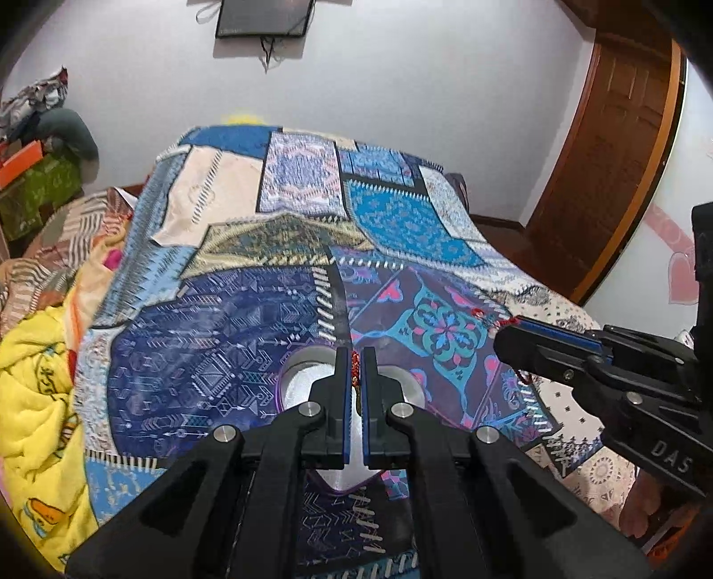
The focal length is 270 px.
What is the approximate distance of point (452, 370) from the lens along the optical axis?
0.227m

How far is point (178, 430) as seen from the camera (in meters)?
0.135

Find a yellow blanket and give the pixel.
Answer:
[35, 392]

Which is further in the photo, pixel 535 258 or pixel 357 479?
pixel 535 258

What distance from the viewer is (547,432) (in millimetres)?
202

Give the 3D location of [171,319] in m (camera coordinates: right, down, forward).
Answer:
(-0.156, 0.027, 0.191)

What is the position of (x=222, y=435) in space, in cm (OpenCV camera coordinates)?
(-3.9, 4.3, 6.3)

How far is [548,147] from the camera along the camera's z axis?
1.521 meters

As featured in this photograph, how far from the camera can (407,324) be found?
24.1 cm

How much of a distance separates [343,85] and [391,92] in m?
0.254

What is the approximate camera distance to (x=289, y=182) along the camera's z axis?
520 mm

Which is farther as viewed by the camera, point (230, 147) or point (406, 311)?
point (230, 147)

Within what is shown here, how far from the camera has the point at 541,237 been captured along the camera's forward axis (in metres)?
1.777

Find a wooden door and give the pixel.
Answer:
(611, 156)

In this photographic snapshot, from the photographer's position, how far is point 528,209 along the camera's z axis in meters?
1.889

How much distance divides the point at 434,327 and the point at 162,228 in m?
0.374

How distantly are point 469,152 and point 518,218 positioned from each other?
2.913ft

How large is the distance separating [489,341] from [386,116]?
1352mm
